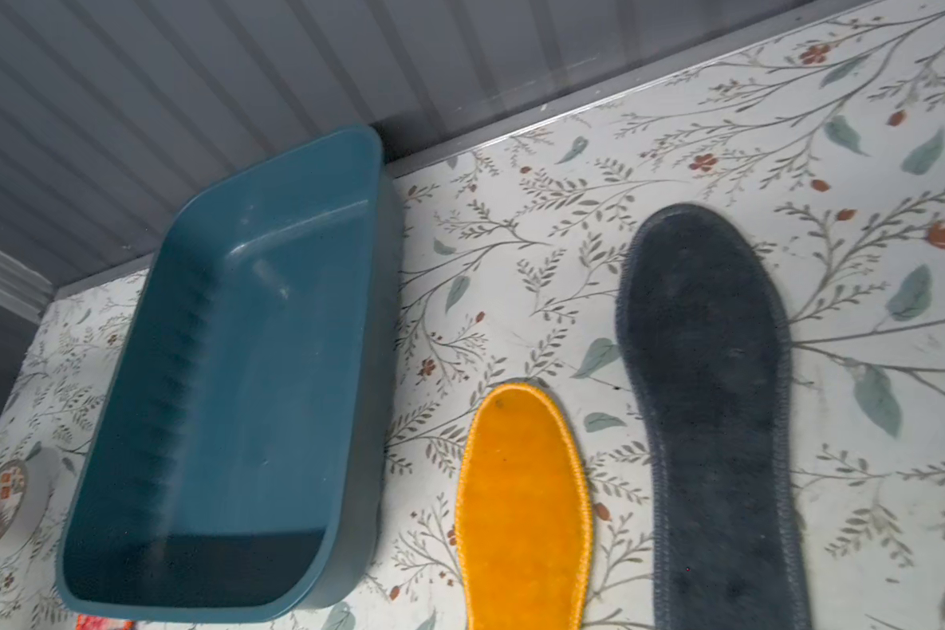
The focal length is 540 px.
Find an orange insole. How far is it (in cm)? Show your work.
Location: (521, 501)
Endpoints: (468, 613), (581, 616)
Size in pixels = √((581 − 468)² + (616 − 613)²) = 113 px
Real size ≈ 6.0 cm
Depth = focal length × real size ÷ size in pixels = 540 × 6.0 ÷ 113 = 28.7 cm
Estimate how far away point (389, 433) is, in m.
0.380
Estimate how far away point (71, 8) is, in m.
0.436
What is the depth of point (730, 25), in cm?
38.3
